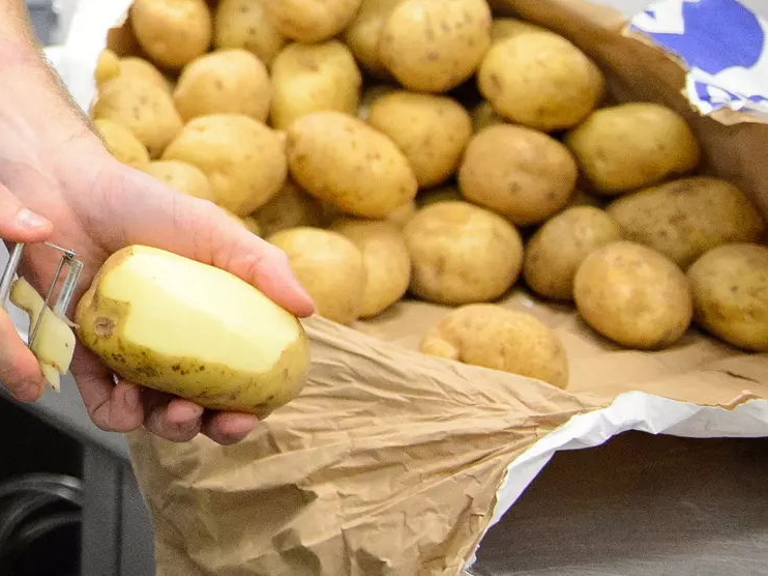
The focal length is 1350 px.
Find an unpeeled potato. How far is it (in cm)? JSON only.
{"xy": [503, 342], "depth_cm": 84.6}
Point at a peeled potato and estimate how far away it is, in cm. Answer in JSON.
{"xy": [194, 333], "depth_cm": 63.4}
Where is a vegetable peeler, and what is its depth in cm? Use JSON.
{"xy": [64, 287], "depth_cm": 61.5}
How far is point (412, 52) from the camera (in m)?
0.992
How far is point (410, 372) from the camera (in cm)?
75.3
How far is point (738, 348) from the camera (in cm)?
89.5
